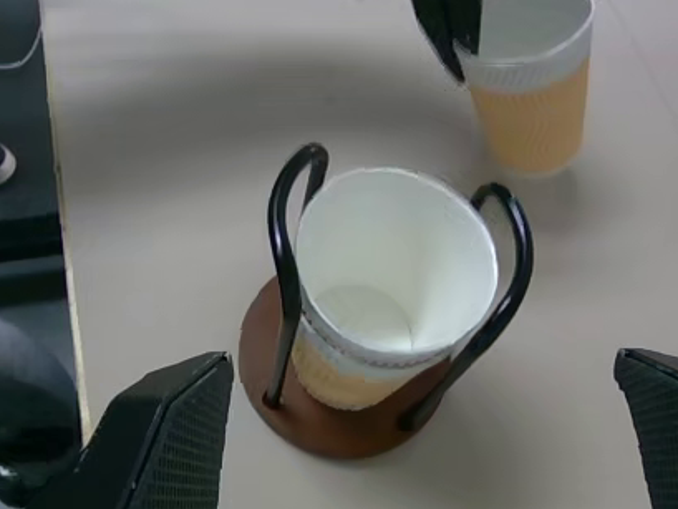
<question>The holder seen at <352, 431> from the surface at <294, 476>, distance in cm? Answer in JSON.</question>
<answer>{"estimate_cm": 3.3}</answer>
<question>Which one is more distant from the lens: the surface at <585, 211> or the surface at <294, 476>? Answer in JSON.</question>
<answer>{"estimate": "surface at <585, 211>"}</answer>
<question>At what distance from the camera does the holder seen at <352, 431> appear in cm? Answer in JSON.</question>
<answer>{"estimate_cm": 30.0}</answer>
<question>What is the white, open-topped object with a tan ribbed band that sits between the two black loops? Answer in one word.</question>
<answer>Cup</answer>
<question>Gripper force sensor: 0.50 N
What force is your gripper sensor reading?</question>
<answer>The gripper force sensor reads 0.50 N.</answer>
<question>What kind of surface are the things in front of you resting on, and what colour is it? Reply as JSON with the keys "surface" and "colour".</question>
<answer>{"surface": "tabletop", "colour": "off-white"}</answer>
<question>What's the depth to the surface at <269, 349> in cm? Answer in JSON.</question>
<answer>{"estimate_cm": 31.4}</answer>
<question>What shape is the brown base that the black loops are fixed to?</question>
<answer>The brown base is a flat, round disc.</answer>
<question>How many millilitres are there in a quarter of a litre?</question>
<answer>There are 250 millilitres in a quarter of a litre.</answer>
